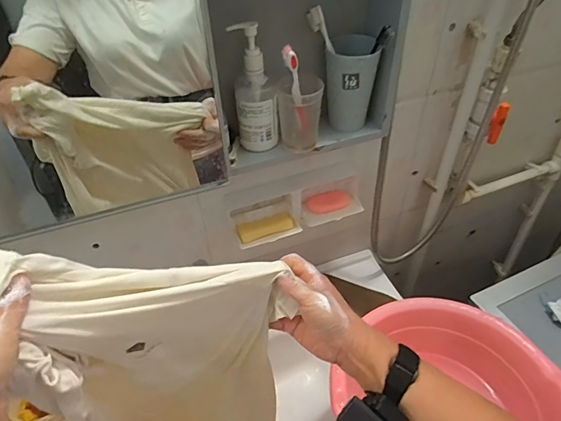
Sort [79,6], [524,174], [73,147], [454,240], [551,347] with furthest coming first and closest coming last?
[454,240], [524,174], [79,6], [551,347], [73,147]

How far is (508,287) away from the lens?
801 mm

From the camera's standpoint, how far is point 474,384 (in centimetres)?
71.6

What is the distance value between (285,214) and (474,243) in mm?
671

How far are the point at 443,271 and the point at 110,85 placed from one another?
0.988 metres

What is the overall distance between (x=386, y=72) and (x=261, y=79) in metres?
0.184

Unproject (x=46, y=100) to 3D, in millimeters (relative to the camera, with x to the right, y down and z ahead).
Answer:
(-333, -157, 583)

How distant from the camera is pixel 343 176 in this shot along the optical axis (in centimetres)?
81.3

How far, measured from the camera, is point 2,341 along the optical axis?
0.307 metres

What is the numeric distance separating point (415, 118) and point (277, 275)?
1.620 ft

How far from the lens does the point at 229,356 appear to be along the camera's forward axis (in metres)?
0.511

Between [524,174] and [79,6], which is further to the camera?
[524,174]

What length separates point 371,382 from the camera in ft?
1.368

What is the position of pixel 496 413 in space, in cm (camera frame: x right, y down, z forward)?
(20.1, 18.9, 38.0)

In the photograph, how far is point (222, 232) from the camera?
771 millimetres

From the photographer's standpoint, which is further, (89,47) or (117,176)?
(89,47)

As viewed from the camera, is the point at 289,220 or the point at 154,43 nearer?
the point at 289,220

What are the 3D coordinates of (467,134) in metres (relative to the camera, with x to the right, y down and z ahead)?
(0.363, -0.147, 0.798)

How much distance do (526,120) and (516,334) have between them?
488mm

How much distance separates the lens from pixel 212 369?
521 millimetres

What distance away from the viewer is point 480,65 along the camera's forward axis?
0.709 m

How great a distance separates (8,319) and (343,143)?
48.7cm

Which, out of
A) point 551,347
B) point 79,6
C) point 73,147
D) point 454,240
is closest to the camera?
point 73,147
